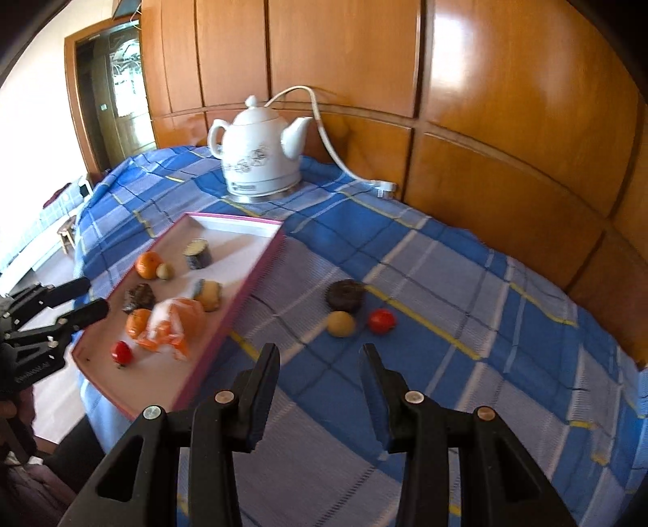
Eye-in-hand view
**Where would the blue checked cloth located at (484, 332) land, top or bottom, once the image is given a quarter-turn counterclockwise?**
top

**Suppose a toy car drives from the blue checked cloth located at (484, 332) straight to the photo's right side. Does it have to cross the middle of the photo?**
no

